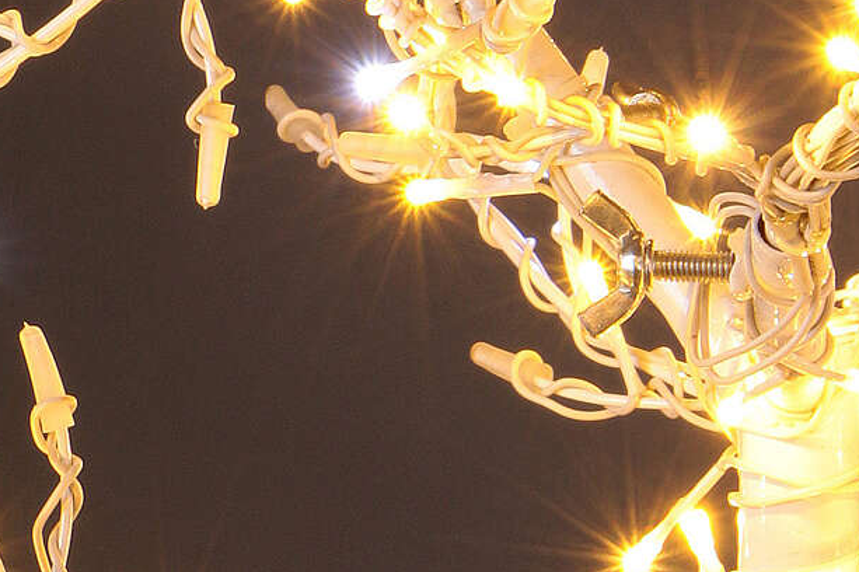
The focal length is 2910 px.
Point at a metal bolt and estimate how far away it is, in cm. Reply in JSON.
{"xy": [642, 265], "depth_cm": 47.3}
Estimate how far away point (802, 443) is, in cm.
50.0
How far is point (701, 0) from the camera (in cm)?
75.2
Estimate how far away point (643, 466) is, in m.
0.750
